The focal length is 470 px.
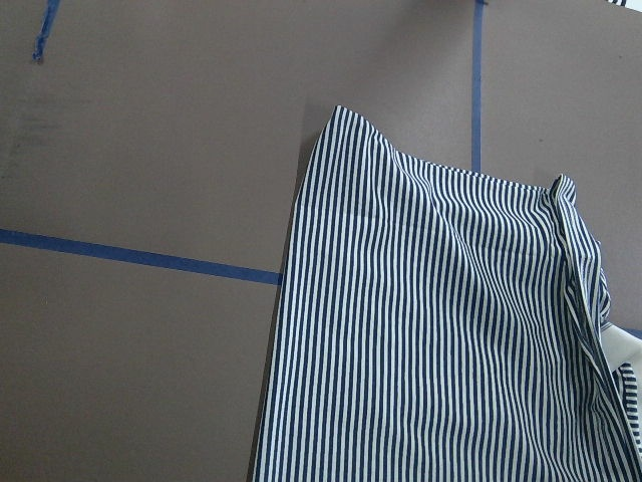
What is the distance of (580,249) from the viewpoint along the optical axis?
431 millimetres

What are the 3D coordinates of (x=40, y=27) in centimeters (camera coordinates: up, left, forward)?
(18.0, 23.3, 38.5)

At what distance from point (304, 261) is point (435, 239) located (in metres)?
0.119

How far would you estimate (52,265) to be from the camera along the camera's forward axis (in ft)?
1.117

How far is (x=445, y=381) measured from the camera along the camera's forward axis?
0.385 m

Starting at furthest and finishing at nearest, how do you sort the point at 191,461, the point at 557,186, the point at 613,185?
the point at 613,185 > the point at 557,186 > the point at 191,461

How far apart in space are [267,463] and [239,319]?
0.106 meters

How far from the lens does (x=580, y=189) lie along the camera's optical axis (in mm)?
473

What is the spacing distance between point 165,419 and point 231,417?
46 mm

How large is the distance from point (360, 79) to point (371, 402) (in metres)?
0.291

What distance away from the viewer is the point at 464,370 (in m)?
0.391

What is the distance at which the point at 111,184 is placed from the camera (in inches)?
14.39

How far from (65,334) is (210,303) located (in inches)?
4.00

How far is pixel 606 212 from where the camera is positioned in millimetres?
472

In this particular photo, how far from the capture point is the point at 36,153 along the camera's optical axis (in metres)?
0.358

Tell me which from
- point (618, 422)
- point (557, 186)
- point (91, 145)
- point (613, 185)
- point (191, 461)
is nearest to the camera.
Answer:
point (191, 461)

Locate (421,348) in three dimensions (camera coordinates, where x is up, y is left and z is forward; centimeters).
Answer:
(-8.7, -8.3, 38.8)

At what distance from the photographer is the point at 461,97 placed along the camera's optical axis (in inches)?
18.41

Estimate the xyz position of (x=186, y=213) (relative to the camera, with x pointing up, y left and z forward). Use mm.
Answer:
(24, 108, 373)

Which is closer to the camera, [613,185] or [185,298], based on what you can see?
[185,298]

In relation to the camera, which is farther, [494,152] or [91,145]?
[494,152]

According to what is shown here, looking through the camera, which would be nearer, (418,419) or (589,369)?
(418,419)

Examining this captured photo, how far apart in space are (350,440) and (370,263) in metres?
0.140
